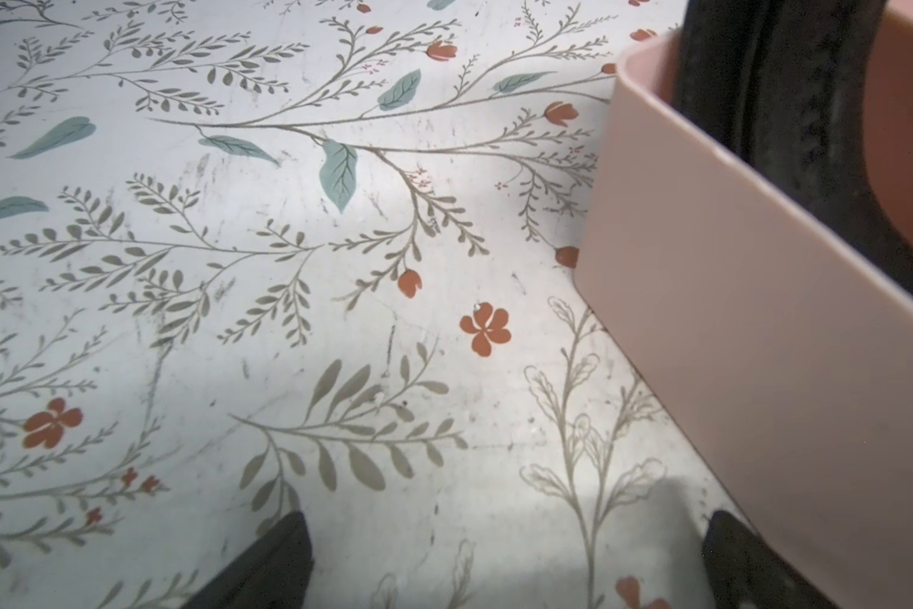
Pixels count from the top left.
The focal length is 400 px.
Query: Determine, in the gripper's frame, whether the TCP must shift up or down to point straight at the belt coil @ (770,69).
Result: To aim directly at the belt coil @ (770,69), the end effector must shift, in its own frame, up.
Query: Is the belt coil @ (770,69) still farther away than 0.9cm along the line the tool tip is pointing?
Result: yes
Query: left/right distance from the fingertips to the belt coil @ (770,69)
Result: Measured sideways from the fingers, the position of the belt coil @ (770,69) is 4.9cm to the right.
